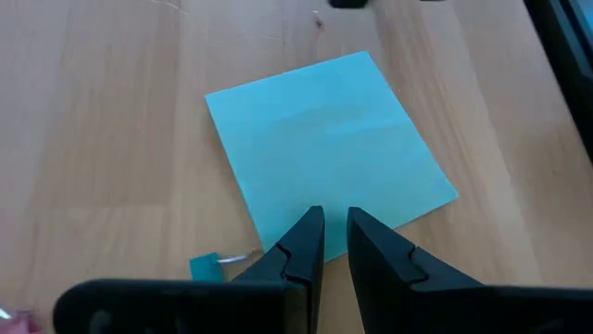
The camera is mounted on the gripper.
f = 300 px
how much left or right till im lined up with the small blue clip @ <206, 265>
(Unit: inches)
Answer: Probably 1.5in left.
